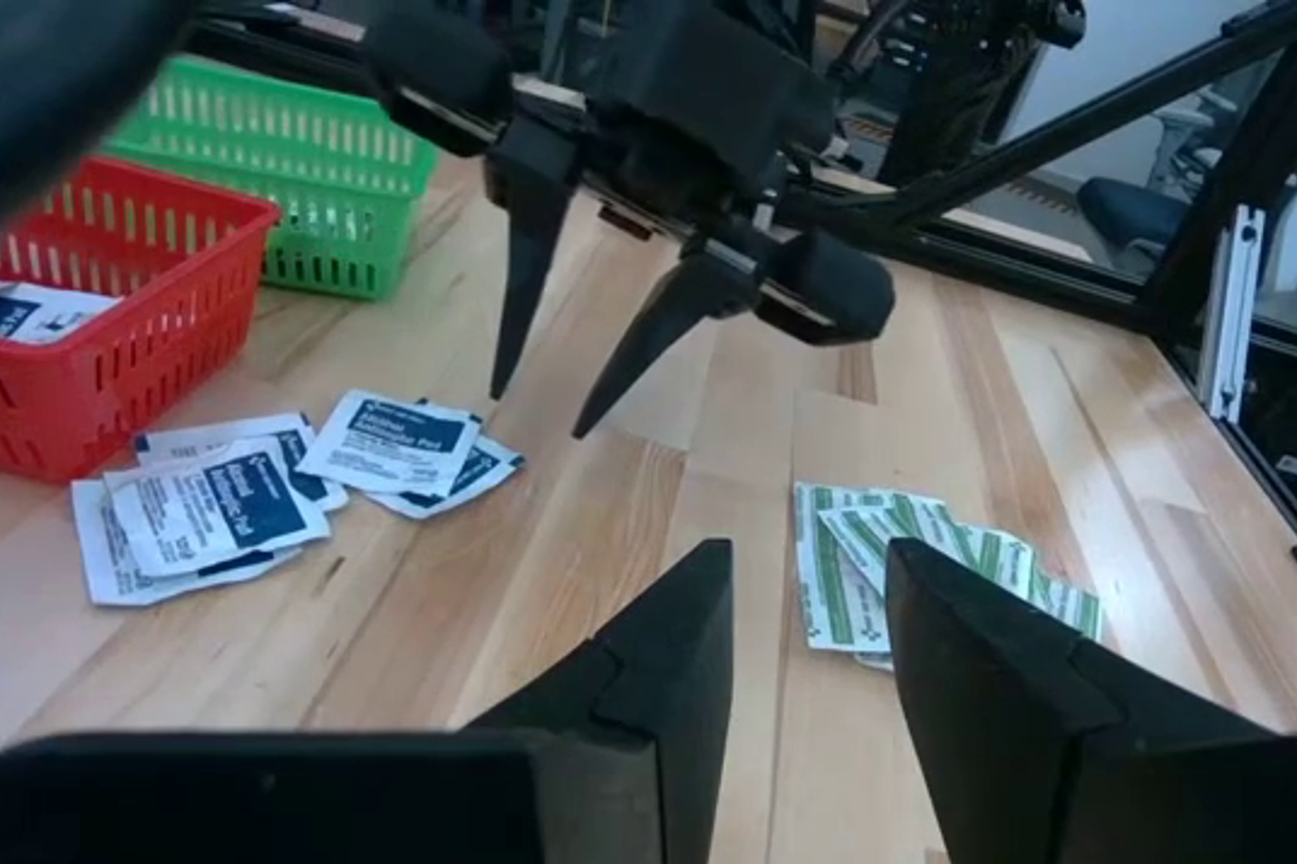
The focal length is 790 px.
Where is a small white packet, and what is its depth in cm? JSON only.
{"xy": [390, 446], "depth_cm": 27.6}
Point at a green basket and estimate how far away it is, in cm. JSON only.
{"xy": [294, 144], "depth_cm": 38.1}
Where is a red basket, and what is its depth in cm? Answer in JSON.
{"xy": [139, 233], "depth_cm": 28.4}
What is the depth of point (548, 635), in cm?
23.2
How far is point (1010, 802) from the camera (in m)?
0.07
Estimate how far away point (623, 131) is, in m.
0.25
